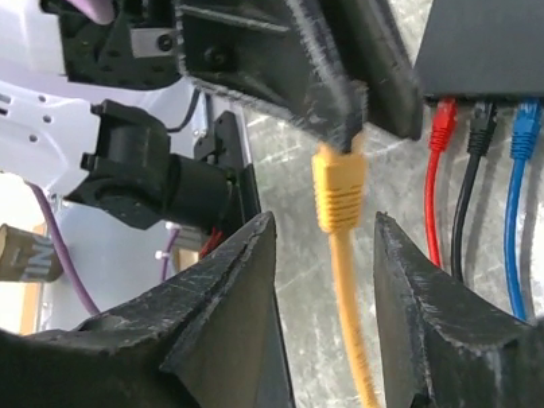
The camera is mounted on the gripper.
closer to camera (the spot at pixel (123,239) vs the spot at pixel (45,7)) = The spot at pixel (45,7).
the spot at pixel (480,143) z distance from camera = 30 centimeters.
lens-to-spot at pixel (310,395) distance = 38 centimeters.
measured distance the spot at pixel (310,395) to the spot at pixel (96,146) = 25 centimeters.
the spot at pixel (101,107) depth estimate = 43 centimeters.
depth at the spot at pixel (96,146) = 43 centimeters.
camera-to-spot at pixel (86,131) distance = 42 centimeters.
